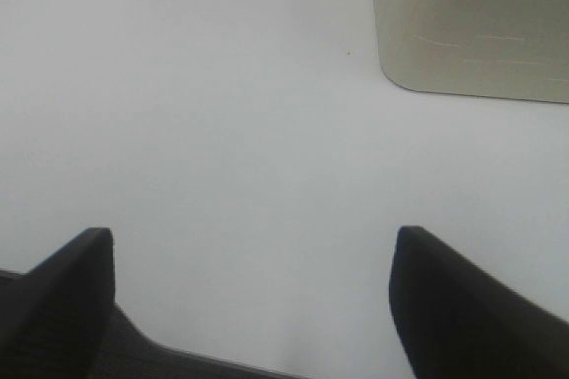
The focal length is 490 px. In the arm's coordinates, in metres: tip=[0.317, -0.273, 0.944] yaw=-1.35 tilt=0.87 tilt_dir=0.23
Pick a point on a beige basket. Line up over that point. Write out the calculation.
Beige basket: at (470, 3)
Spot straight below the gripper: (245, 353)
Offset right in the image ~ 0.145 m
Offset up in the image ~ 0.203 m
Image right, in the arm's axes = (cos(yaw), sin(yaw)) = (cos(-1.35), sin(-1.35)) = (0.219, -0.976)
Image up, in the arm's axes = (-sin(yaw), cos(yaw)) = (0.976, 0.219)
Move = offset right * image right + offset up * image up = 0.145 * (0.219, -0.976) + 0.203 * (0.976, 0.219) = (0.230, -0.097) m
New position = tip + move = (0.317, -0.273) + (0.230, -0.097) = (0.547, -0.370) m
Length of the move = sqrt(0.230**2 + (-0.097)**2) = 0.250 m
Lined up to begin with (within 0.02 m)? 0.250 >= 0.02, so no
